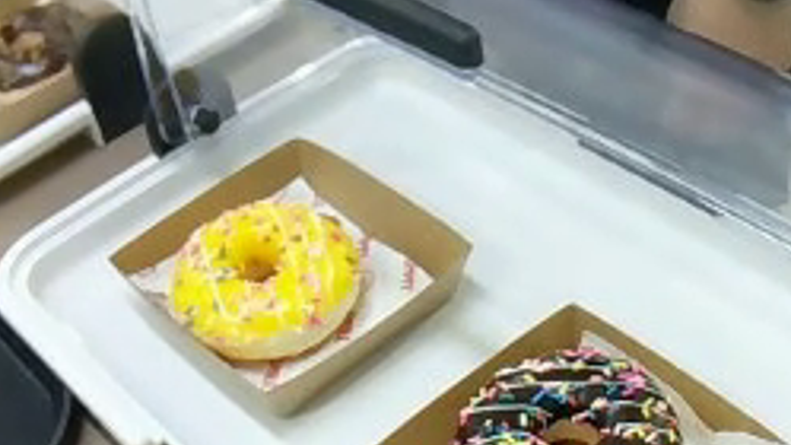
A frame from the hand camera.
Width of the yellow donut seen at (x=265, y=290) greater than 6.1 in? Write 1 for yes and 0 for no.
0

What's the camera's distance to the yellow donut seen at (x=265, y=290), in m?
~0.548 m.

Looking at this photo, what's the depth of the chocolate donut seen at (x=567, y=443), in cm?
~45.8 cm.

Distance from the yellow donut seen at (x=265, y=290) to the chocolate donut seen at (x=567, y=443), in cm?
~17.3 cm.

